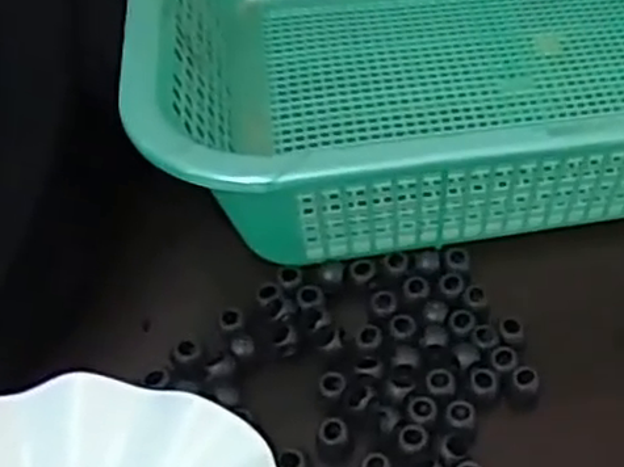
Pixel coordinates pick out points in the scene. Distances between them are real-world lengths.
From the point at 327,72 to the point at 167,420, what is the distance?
24.4cm

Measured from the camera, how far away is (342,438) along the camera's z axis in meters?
0.356

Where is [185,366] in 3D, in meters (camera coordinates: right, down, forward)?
(-0.051, 0.058, 0.387)

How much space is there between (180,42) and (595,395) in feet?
0.845

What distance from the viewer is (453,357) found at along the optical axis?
0.370 metres

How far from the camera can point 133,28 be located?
399 mm

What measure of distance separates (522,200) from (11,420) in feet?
0.760

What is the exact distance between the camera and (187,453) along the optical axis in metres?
0.350

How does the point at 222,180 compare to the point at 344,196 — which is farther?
the point at 344,196

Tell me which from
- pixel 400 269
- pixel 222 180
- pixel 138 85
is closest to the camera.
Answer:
pixel 222 180

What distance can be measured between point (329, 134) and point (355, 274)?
0.374 ft

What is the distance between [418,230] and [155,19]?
0.501 feet

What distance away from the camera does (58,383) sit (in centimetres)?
37.9

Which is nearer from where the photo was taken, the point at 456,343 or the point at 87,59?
the point at 456,343

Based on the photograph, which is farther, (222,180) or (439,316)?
(439,316)

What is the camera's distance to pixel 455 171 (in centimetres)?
36.2

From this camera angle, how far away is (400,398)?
0.361 m

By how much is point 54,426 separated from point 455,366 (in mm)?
163

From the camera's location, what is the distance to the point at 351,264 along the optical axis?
0.410 m

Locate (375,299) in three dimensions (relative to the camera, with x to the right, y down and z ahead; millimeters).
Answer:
(31, 31, 398)

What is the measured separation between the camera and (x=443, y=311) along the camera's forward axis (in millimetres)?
386

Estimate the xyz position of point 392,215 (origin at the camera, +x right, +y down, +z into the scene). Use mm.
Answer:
(38, -8, 389)

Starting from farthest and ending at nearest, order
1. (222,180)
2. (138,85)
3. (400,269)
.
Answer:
(400,269)
(138,85)
(222,180)
